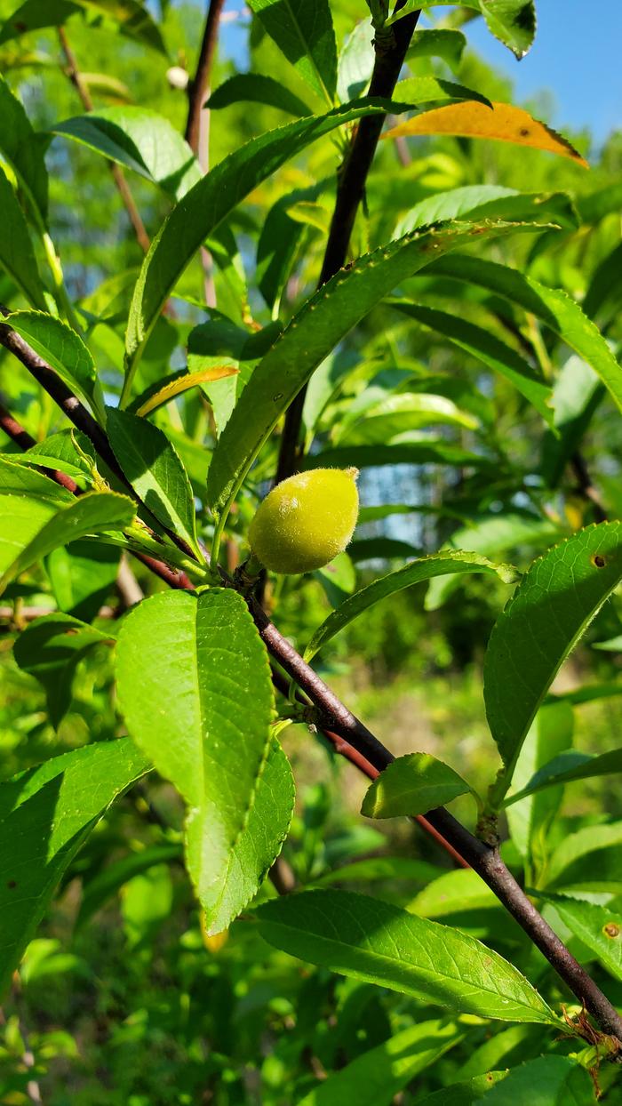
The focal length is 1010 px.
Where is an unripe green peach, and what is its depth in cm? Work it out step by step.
Position in the image: (305, 520)
Edges: (258, 560), (357, 475)
Apparent size = √((357 − 258)² + (560 − 475)²) = 130 px
Real size ≈ 3.4 cm
Depth = focal length × real size / apparent size = 1010 × 3.4 / 130 = 26.4 cm
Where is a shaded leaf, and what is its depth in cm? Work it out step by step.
Position in the image: (212, 214)
Edges: (123, 400), (369, 100)
Apparent size = √((369 − 123)² + (400 − 100)²) = 388 px
Real size ≈ 10.4 cm
Depth = focal length × real size / apparent size = 1010 × 10.4 / 388 = 27.1 cm
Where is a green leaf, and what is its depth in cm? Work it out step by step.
Position in the image: (210, 734)
Edges: (177, 592), (243, 907)
Apparent size = √((243 − 177)² + (907 − 592)²) = 322 px
Real size ≈ 6.9 cm
Depth = focal length × real size / apparent size = 1010 × 6.9 / 322 = 21.6 cm
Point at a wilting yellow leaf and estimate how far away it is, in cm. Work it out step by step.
Position in the image: (490, 126)
Edges: (388, 131), (580, 155)
Apparent size = √((580 − 388)² + (155 − 131)²) = 193 px
Real size ≈ 6.4 cm
Depth = focal length × real size / apparent size = 1010 × 6.4 / 193 = 33.5 cm
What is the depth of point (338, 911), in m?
0.298
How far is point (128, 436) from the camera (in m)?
0.279
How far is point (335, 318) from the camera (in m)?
0.231
